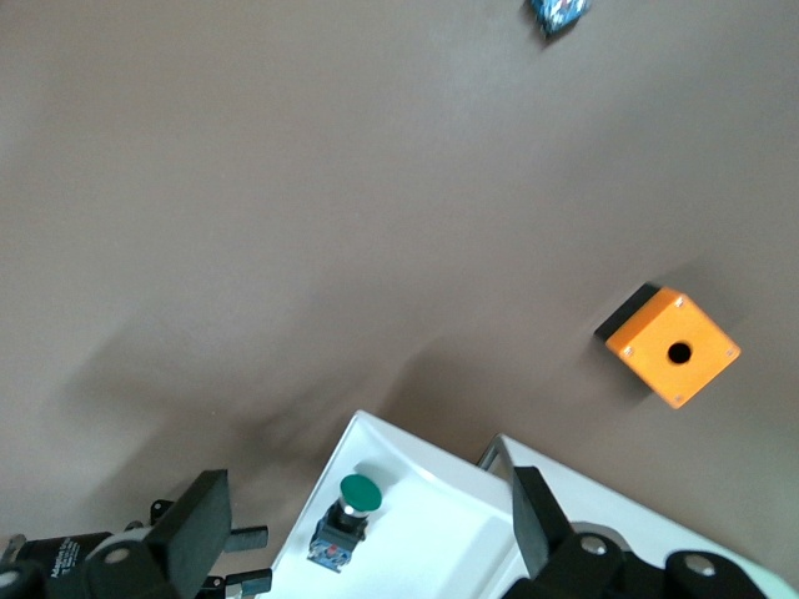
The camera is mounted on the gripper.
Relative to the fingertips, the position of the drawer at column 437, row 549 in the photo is lower.
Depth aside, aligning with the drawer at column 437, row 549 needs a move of 4.5 cm right and 19.4 cm down.
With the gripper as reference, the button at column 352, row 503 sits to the left.
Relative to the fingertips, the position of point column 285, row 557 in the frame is lower.
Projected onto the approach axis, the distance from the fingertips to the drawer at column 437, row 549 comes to 24.7 cm.
